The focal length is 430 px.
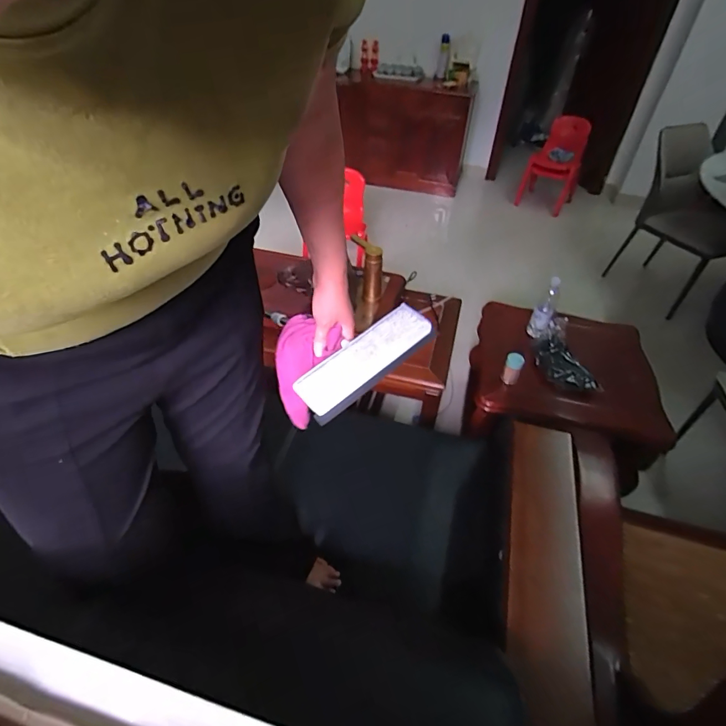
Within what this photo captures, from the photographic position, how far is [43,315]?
209 millimetres

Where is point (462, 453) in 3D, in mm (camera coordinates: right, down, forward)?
(288, 261, 1248)

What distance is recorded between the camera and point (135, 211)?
21.2 cm

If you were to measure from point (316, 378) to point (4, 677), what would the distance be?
0.403 metres

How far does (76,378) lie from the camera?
42.7 centimetres

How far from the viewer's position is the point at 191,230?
24.2 cm

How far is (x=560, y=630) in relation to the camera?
71.5 centimetres

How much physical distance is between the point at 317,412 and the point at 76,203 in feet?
1.259

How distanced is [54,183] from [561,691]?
83.0cm

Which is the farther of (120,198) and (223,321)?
(223,321)

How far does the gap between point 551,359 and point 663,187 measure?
1.370 metres

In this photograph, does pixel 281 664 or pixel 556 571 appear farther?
pixel 556 571

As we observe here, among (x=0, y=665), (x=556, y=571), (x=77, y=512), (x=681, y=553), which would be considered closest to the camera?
(x=0, y=665)

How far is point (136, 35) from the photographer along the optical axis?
16.9 centimetres

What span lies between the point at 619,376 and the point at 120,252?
1602mm

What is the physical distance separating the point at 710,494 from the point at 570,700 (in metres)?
1.101

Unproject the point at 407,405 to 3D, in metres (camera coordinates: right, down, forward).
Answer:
(0.182, 0.175, 1.753)

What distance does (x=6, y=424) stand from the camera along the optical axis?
41.3cm

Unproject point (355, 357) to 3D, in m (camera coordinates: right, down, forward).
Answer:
(-0.010, -0.008, 0.572)

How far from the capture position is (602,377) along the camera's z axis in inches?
59.83

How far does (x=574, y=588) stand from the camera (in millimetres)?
774

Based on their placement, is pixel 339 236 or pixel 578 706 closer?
pixel 339 236

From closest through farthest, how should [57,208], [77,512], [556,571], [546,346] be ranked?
[57,208] < [77,512] < [556,571] < [546,346]
